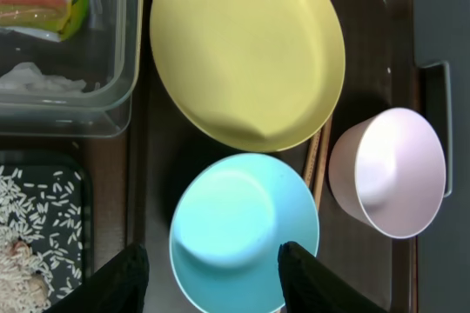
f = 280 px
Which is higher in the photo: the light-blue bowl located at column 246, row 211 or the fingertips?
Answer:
In the photo, the light-blue bowl located at column 246, row 211 appears higher than the fingertips.
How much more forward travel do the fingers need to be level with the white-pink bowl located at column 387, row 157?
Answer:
About 20.1 cm, forward only.
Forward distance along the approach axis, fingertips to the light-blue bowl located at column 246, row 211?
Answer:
Still 13.2 cm.
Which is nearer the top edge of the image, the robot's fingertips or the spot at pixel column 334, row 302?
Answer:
The robot's fingertips are nearer the top of the image than the spot at pixel column 334, row 302.
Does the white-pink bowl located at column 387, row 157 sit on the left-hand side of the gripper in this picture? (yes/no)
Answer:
no
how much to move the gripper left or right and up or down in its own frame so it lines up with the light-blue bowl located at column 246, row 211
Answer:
Move the gripper 3.2 cm right and 8.1 cm down.
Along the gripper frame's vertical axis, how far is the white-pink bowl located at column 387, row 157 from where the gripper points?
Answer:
The TCP, moving up or down in the gripper frame to center on the white-pink bowl located at column 387, row 157, needs to go 6.2 cm down.
